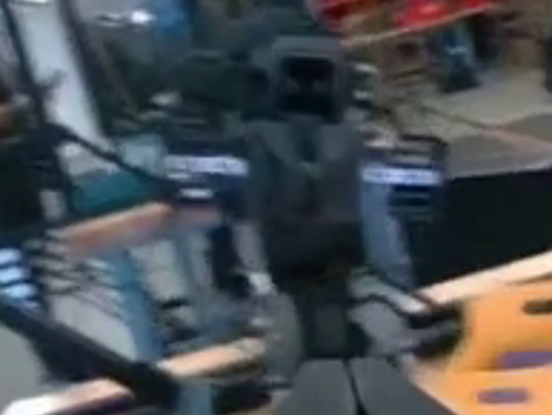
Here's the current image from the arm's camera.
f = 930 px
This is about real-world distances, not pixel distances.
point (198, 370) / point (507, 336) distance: 28.3 cm
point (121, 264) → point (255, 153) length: 150.9 cm
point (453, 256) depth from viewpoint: 273.5 cm
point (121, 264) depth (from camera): 206.9 cm
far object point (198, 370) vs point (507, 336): point (198, 370)
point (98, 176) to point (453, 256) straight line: 112.2 cm
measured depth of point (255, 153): 60.7 cm
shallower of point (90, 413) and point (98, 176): point (90, 413)
